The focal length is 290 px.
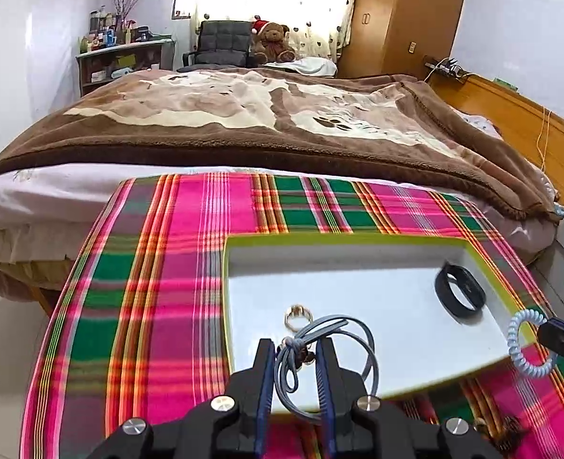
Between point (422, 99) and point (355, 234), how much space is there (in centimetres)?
148.6

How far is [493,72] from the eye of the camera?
4.150 feet

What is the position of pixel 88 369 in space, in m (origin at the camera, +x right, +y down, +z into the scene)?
(-0.139, 0.092, 0.156)

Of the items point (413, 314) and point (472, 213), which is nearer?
point (413, 314)

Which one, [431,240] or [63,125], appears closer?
[431,240]

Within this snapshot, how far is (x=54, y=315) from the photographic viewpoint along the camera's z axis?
186mm

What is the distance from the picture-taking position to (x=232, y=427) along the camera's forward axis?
64mm

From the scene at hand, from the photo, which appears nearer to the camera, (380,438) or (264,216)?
(380,438)

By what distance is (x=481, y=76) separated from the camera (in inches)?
53.36

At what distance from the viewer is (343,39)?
2126 mm

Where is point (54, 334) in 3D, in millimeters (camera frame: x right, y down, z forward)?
(-183, 74, 170)

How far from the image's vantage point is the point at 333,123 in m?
0.906

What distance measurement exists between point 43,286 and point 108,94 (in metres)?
0.686

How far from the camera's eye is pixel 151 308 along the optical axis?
0.689ft

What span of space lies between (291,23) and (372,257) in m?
2.563

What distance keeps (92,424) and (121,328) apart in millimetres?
78

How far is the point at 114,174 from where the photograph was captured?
442 mm

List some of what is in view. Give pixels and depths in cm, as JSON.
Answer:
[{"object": "teddy bear", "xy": [272, 42], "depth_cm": 207.6}, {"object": "brown blanket", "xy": [251, 120], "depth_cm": 74.7}, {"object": "tray", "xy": [346, 242], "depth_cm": 26.9}, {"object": "bench", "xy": [146, 277], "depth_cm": 23.4}]
